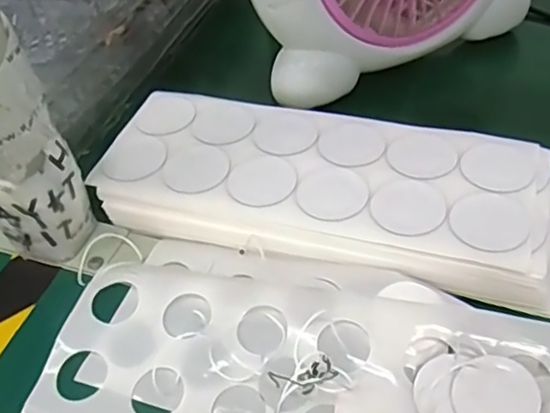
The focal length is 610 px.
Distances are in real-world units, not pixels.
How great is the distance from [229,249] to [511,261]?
0.550 feet

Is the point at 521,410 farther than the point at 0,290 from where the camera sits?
No

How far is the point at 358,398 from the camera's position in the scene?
0.317 meters

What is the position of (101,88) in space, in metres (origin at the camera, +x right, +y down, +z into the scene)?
(-0.135, -0.092, 0.476)

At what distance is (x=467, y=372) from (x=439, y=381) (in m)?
0.015

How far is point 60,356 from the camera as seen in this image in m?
0.351

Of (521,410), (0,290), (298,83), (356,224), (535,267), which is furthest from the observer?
(298,83)

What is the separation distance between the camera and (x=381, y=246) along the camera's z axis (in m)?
0.348

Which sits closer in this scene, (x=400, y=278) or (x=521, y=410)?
(x=521, y=410)

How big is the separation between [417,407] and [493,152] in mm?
166

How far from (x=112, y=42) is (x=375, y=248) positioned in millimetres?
284

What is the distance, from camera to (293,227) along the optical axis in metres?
0.364

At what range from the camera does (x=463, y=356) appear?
1.040 ft

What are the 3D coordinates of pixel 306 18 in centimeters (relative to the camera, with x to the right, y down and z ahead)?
(2.3, -13.6, 43.9)

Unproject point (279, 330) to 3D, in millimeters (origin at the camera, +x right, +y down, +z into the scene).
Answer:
(3, 69, 341)

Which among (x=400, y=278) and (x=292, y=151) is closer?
(x=400, y=278)

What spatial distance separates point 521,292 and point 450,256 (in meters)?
0.043

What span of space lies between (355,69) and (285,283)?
0.208 metres

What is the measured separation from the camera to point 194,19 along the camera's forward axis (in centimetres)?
57.3

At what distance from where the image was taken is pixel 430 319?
33.4cm

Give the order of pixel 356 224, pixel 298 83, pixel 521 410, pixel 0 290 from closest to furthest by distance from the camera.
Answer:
pixel 521 410
pixel 356 224
pixel 0 290
pixel 298 83

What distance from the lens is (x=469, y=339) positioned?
12.63 inches

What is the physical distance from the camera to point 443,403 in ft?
1.004
